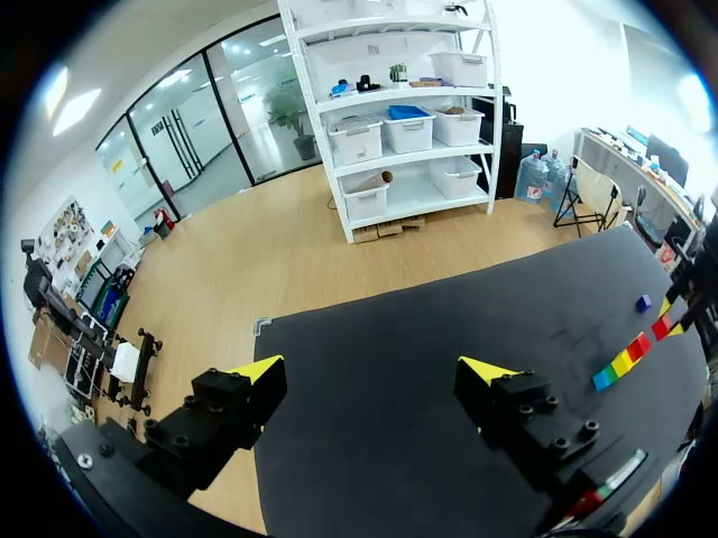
**Can you tell me whether the surface at (379, 149) or the surface at (320, 472) is closer to the camera? Tell me briefly.**
That would be the surface at (320, 472).

**Can you tell me whether the surface at (281, 268) or the surface at (414, 157) is closer to the camera? Tell me briefly.**
That would be the surface at (414, 157).

**Can you tell me whether the surface at (473, 434) or the surface at (203, 312) is closer to the camera? Tell me briefly.**
That would be the surface at (473, 434).

**Camera distance of the surface at (231, 304)? In metres, please. Tell me briefly.**
It's about 1.44 meters away.

**Let me check the distance from the surface at (320, 472) to the surface at (473, 434). In metres, please. Tell me briefly.**
About 0.22 meters.

